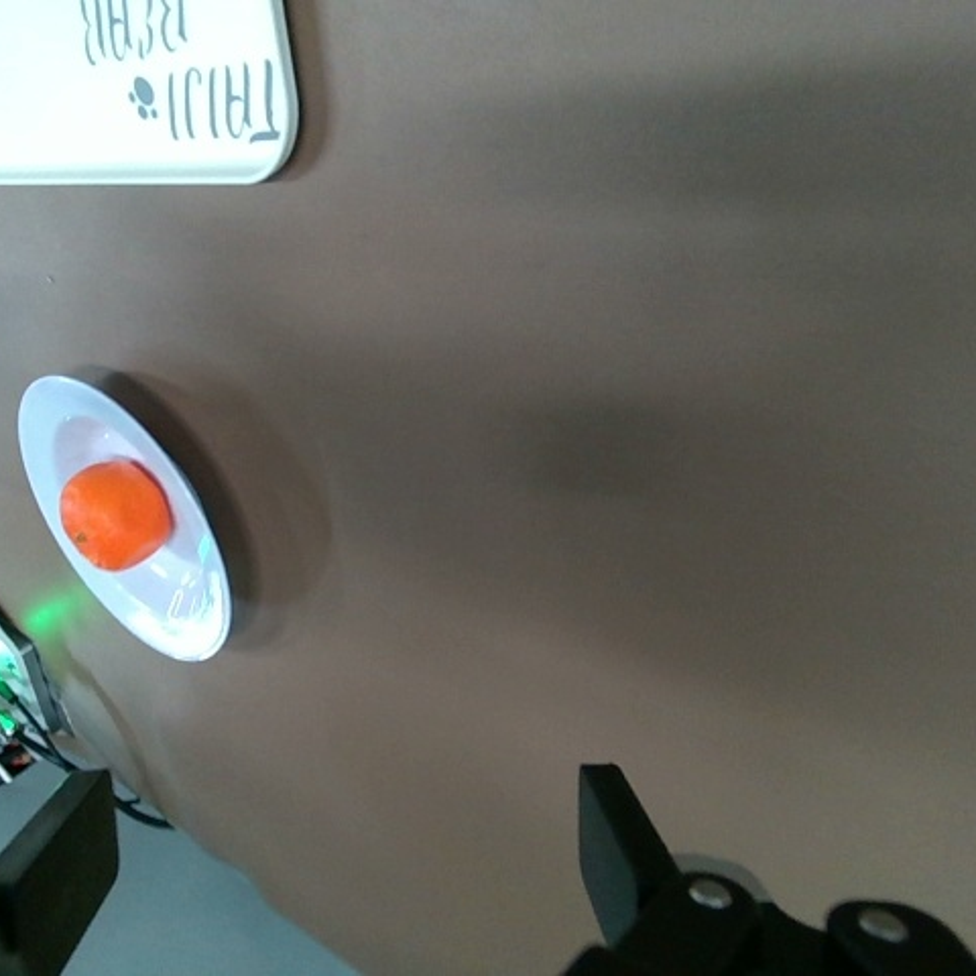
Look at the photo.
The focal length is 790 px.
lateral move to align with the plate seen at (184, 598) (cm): 14 left
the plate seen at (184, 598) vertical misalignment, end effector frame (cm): 6 down
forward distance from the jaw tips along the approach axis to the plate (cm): 39
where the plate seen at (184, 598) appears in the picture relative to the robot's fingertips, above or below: above
